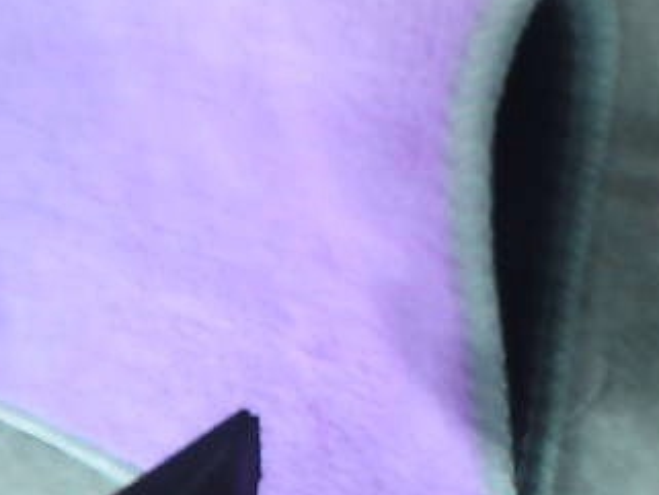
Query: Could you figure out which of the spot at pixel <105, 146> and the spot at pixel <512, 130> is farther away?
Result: The spot at pixel <105, 146>.
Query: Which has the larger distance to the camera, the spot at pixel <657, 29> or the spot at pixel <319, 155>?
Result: The spot at pixel <319, 155>.
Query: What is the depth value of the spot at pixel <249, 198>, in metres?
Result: 0.159 m.
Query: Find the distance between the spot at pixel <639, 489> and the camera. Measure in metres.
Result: 0.128 m.
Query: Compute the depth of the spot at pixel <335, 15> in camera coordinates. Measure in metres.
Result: 0.127 m.
